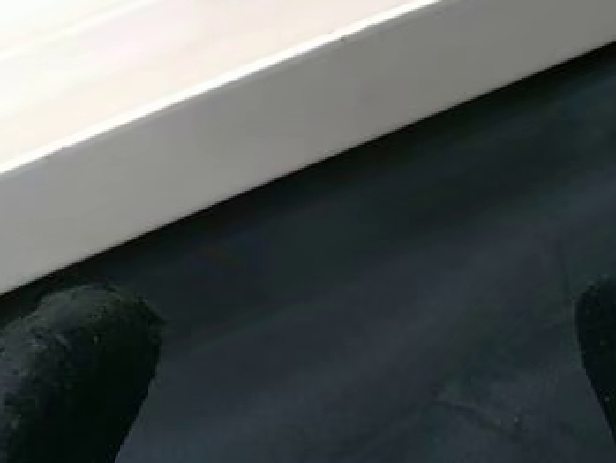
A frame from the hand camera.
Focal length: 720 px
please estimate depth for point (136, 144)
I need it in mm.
Looks like 150 mm.
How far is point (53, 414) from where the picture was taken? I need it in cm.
Looks like 6.9 cm.
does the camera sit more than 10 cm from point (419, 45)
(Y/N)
Y
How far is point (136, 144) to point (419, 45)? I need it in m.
Roughly 0.065 m in a straight line.
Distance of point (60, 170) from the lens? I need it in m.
0.147 m or so.
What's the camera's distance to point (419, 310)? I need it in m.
Around 0.157 m.
